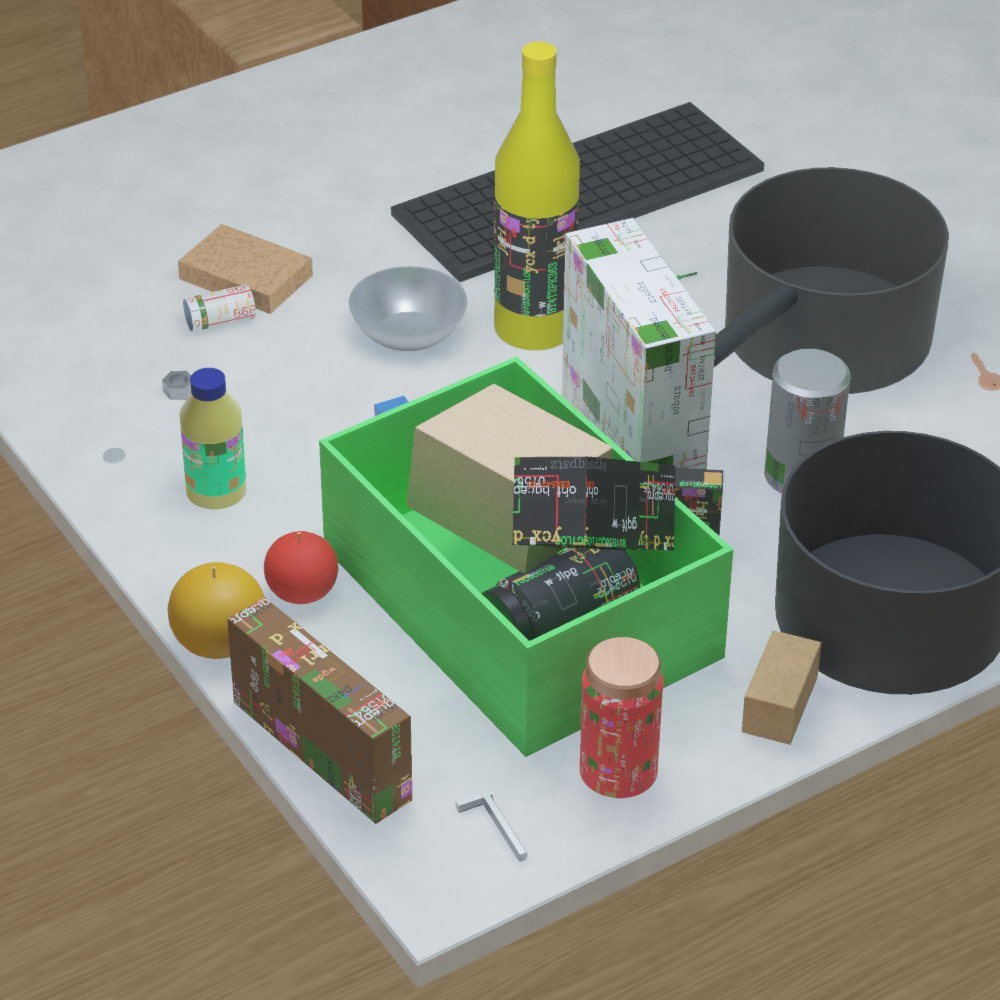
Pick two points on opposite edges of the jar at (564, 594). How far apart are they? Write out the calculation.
True size ~ 5.5 cm
Opposite edges: (548, 559), (576, 618)
Size in pixels = sqrt((576 - 548)**2 + (618 - 559)**2) = 65 px
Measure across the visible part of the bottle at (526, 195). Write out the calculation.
True size ~ 7.4 cm
Opposite edges: (495, 195), (578, 196)
Size in pixels = sqrt((578 - 495)**2 + (196 - 195)**2) = 83 px
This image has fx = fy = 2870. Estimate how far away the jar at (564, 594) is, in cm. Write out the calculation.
Distance = focal length * true size / size in pixels = 2870 * 5.5 / 65 = 242.8 cm
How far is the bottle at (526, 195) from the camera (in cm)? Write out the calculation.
Distance = focal length * true size / size in pixels = 2870 * 7.4 / 83 = 255.9 cm
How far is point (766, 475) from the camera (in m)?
2.514
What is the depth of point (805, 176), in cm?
268.9
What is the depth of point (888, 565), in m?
2.436
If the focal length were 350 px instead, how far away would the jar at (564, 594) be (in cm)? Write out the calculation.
Distance = focal length * true size / size in pixels = 350 * 5.5 / 65 = 29.6 cm
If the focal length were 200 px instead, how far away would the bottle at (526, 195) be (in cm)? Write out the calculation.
Distance = focal length * true size / size in pixels = 200 * 7.4 / 83 = 17.8 cm
